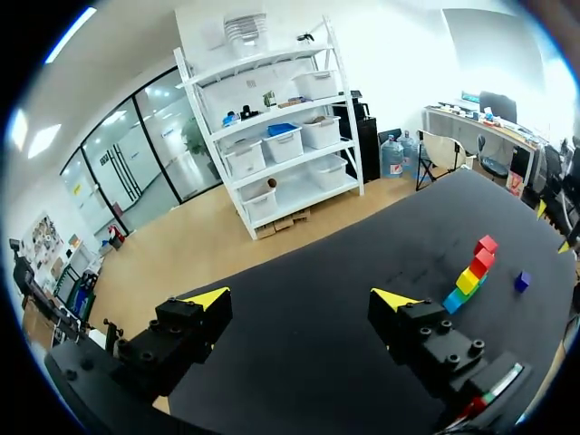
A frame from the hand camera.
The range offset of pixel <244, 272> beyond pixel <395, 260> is 8 centimetres.
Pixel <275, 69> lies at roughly 130 centimetres from the camera.
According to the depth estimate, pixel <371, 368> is 21 centimetres from the camera.
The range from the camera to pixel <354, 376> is 21 centimetres.
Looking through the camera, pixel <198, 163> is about 256 centimetres away.
